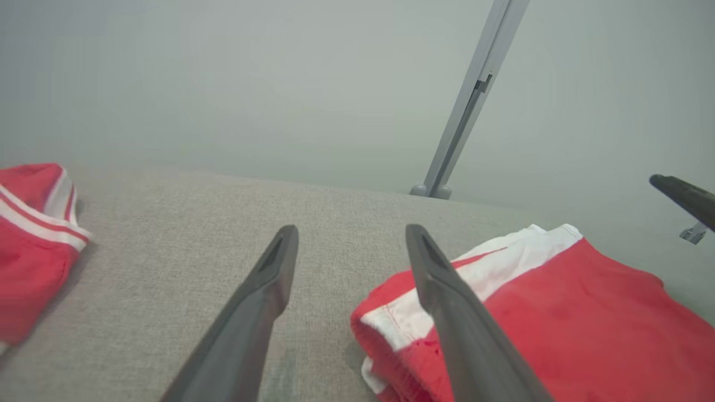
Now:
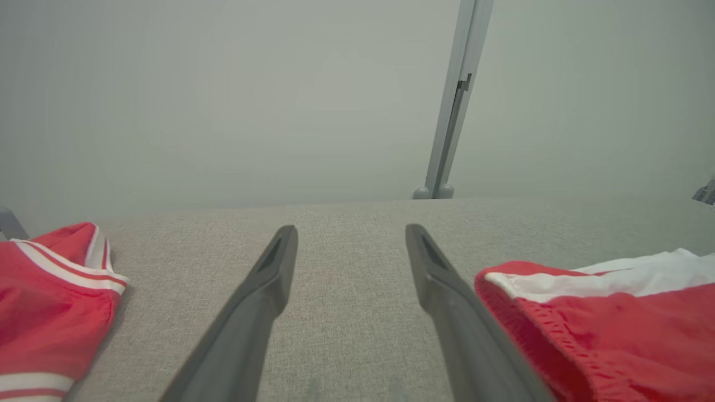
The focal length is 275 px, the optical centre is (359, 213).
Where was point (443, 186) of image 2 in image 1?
[442, 187]
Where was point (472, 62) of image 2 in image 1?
[495, 63]
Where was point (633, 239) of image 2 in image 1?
hidden
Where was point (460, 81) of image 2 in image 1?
[479, 81]
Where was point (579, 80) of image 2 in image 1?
[596, 102]
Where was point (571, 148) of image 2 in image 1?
[574, 169]
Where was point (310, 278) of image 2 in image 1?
[298, 264]
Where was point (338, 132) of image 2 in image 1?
[345, 112]
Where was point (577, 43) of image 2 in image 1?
[601, 64]
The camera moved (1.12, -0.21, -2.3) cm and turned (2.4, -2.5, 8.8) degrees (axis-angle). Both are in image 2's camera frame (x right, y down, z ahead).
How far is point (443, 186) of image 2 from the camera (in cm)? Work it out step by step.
Match in image 1: (442, 187)
Lens distortion: small
Without the rotation = (442, 187) rotated by (-2.4, 2.5, -8.8) degrees = (451, 185)
Disparity in x = 451 − 443 = 8 px, too small to triangulate
Depth ≈ 72.5 cm
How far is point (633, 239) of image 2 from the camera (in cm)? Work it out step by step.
Match in image 1: hidden, so can't triangulate
Depth ≈ 31.0 cm
